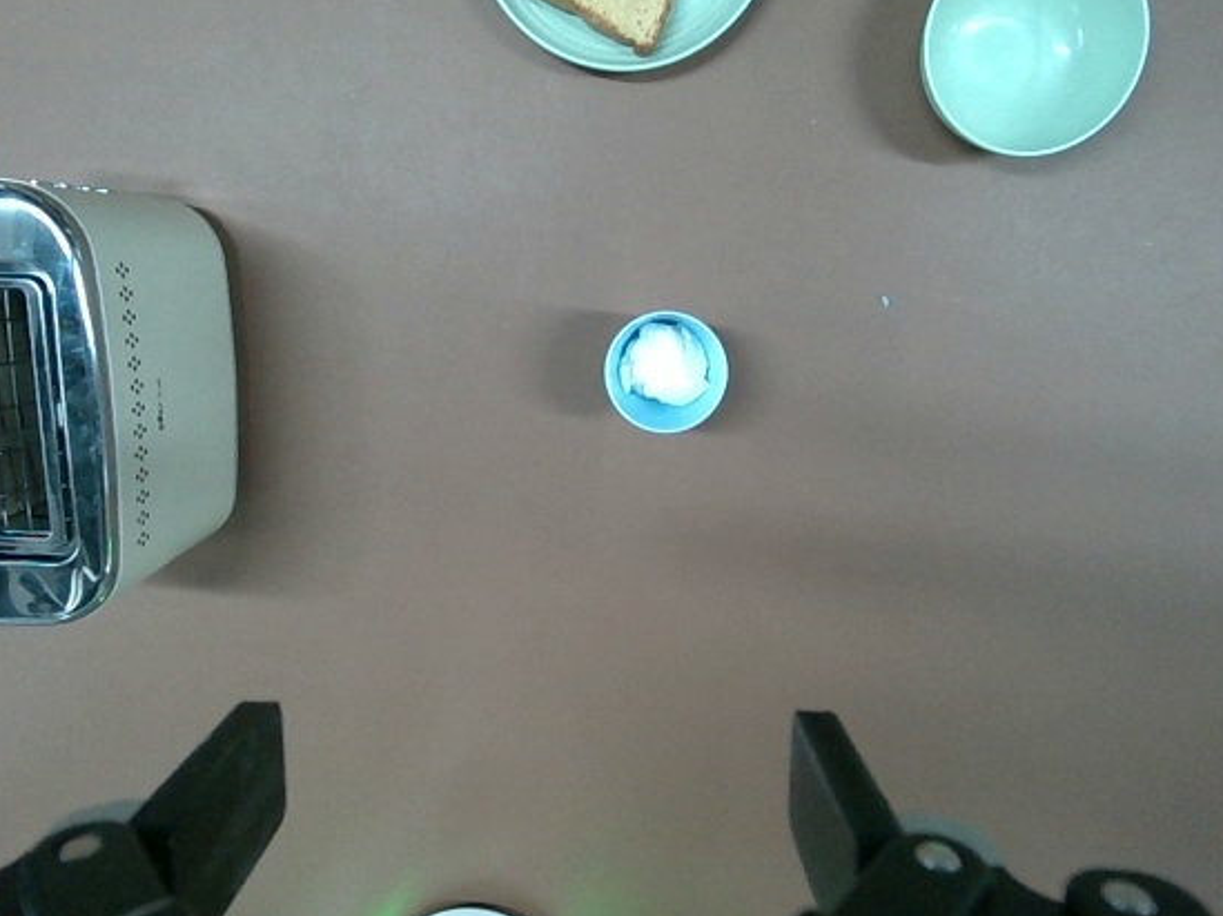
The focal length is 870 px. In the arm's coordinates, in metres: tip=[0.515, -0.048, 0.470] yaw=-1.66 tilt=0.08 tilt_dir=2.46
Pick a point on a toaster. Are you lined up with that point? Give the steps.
Toaster: at (74, 304)
Where the gripper would land: (609, 414)
Gap right in the image ≈ -0.280 m
Gap up in the image ≈ 0.087 m
Image right, in the arm's axes = (cos(yaw), sin(yaw)) = (cos(-1.66), sin(-1.66)) = (-0.089, -0.996)
Image up, in the arm's axes = (-sin(yaw), cos(yaw)) = (0.996, -0.089)
Move = gap right · image right + gap up · image up = -0.280 · (-0.089, -0.996) + 0.087 · (0.996, -0.089) = (0.112, 0.271) m
Target = tip + move = (0.515, -0.048) + (0.112, 0.271) = (0.627, 0.223) m
Length of the move = √(0.112² + 0.271²) = 0.293 m
Lined up (within 0.02 m)? 0.293 ≥ 0.02, so no
